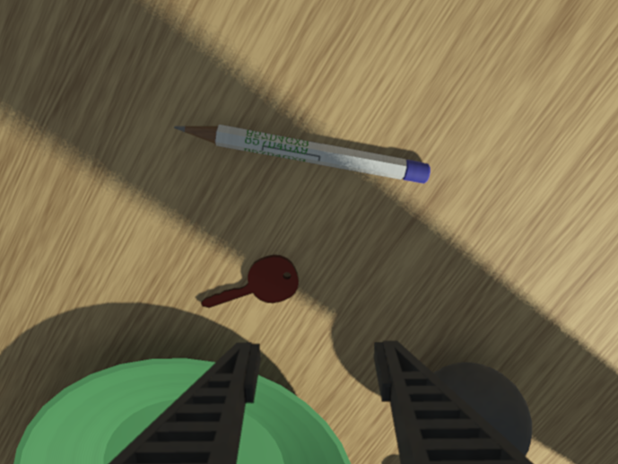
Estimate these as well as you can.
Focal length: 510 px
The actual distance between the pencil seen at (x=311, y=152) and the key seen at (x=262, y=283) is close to 7.1 cm.
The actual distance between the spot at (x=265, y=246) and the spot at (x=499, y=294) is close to 12.2 cm.
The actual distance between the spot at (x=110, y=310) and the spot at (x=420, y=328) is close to 16.0 cm.
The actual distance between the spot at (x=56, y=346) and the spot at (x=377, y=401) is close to 17.4 cm.
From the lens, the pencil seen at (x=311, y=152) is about 22.5 cm away.
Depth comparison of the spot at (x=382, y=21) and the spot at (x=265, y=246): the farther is the spot at (x=265, y=246).
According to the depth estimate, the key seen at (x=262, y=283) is 25.3 cm from the camera.
